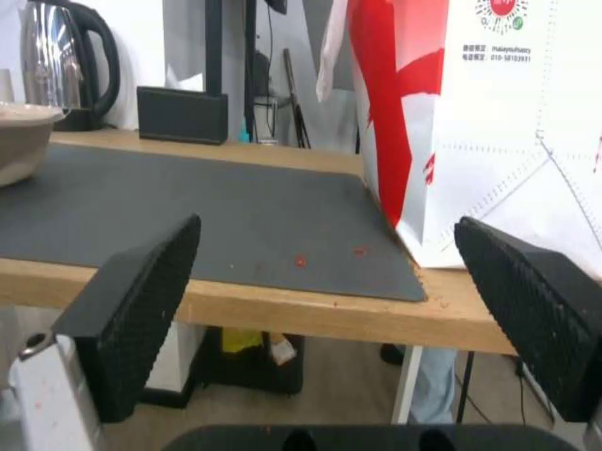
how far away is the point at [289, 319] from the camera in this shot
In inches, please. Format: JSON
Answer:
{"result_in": 9.1}
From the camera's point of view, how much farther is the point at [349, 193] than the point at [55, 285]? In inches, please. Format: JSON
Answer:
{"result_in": 10.1}
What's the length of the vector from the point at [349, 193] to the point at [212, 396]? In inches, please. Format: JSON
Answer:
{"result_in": 38.1}
